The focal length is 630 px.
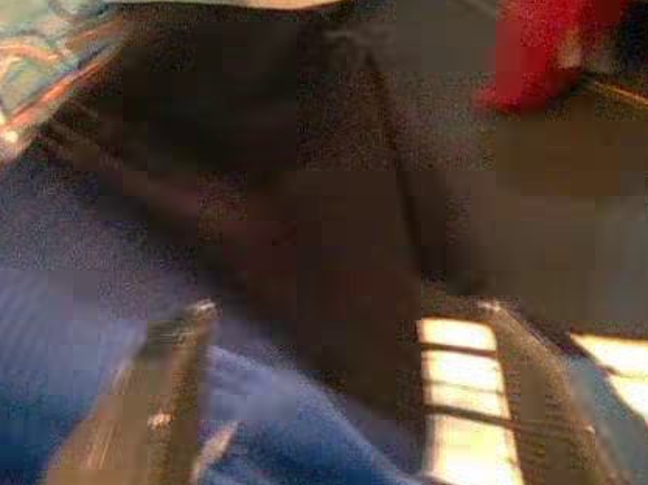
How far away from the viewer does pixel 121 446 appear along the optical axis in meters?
0.07

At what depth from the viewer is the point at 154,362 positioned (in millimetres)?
90

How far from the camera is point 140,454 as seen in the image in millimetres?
74

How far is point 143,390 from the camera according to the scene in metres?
0.08

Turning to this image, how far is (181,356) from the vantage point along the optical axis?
91mm

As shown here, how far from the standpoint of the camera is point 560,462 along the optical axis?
83mm

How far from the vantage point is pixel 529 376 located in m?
0.10
